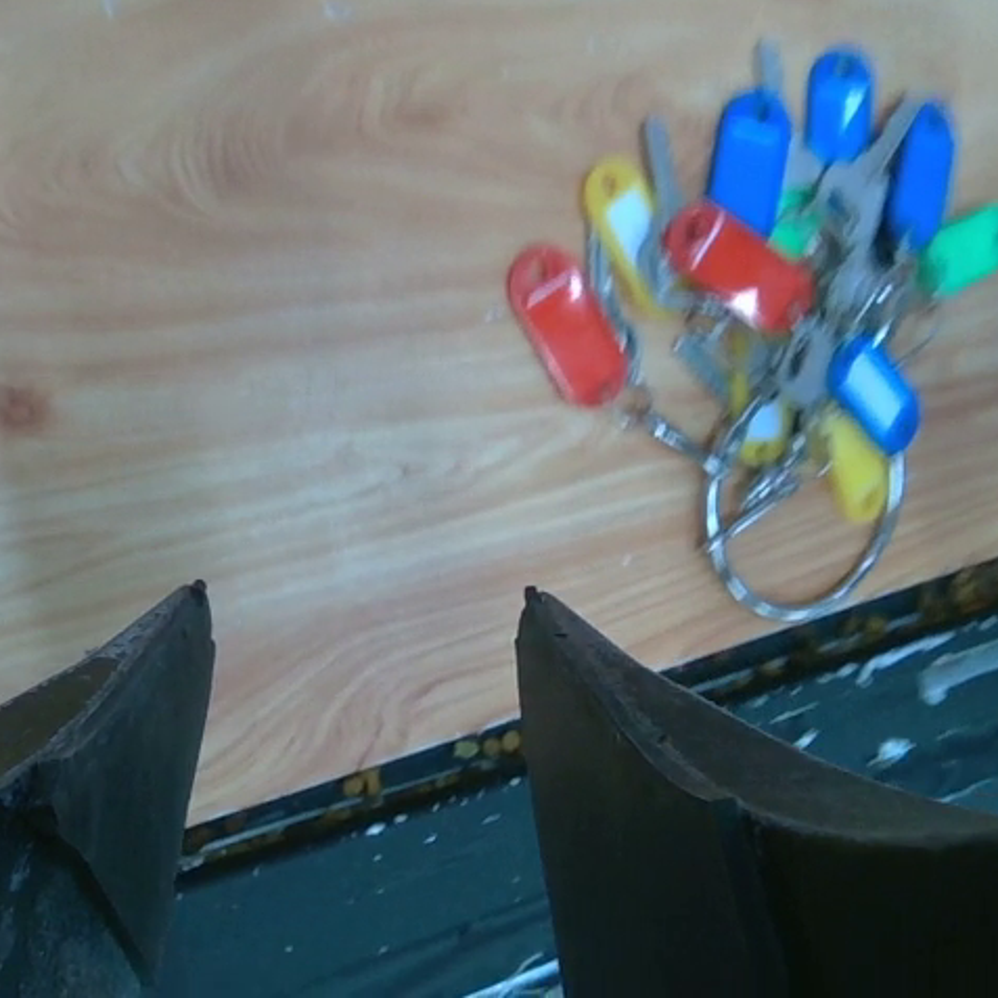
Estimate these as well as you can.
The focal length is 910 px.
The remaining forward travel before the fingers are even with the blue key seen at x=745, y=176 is 16.2 centimetres.
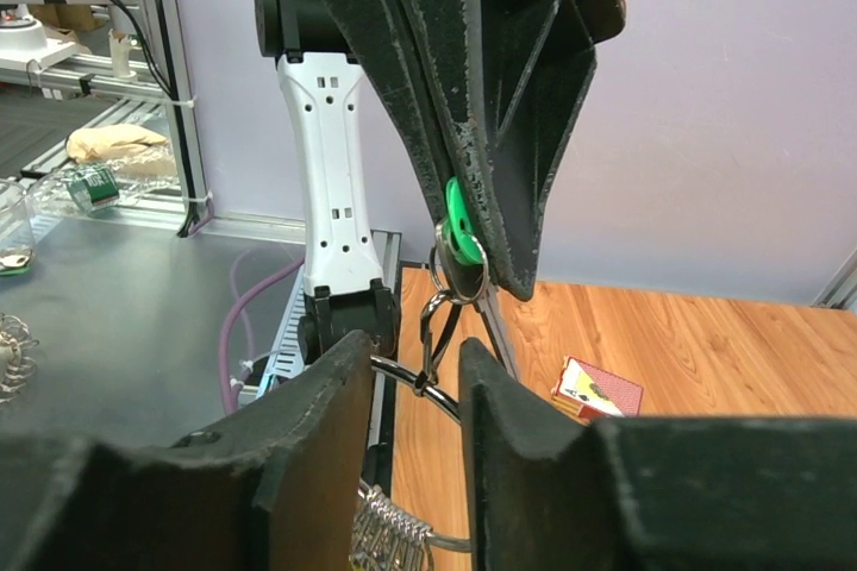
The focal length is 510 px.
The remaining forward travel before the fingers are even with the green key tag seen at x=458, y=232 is 0.6 centimetres.
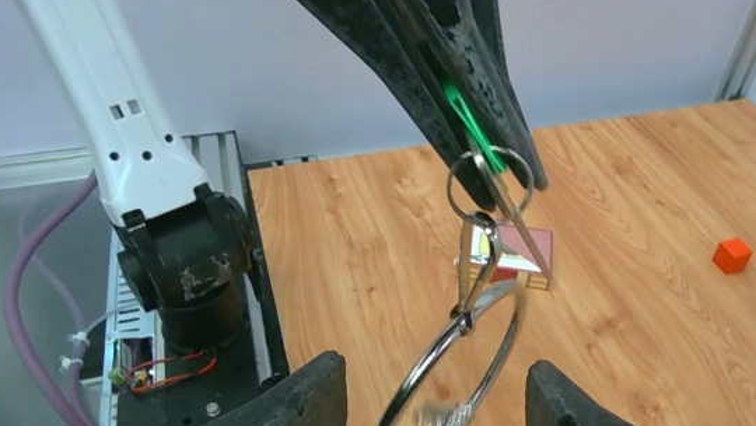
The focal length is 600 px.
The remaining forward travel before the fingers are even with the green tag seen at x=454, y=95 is 2.2 centimetres.
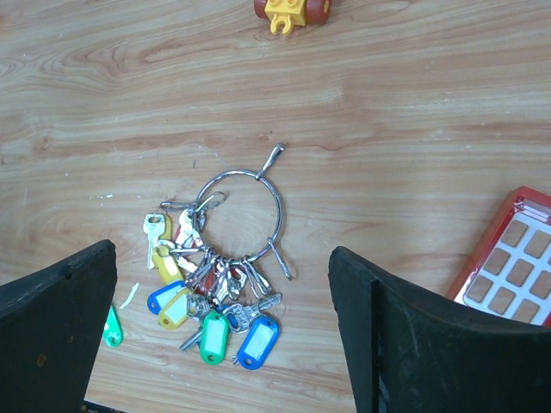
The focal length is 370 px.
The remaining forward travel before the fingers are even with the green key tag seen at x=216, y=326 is 4.0 centimetres.
